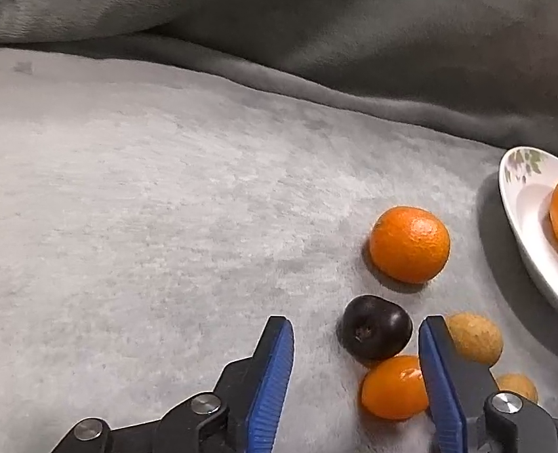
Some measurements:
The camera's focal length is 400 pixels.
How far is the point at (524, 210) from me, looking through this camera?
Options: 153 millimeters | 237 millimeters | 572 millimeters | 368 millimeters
237 millimeters
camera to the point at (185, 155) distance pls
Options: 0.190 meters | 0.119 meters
0.190 meters
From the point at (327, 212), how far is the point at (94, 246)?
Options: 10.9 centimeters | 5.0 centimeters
10.9 centimeters
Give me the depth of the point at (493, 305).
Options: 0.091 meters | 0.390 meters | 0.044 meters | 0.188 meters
0.188 meters
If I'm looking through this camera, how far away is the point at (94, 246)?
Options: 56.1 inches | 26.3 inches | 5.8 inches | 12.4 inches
5.8 inches
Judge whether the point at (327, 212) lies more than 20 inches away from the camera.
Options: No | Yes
No
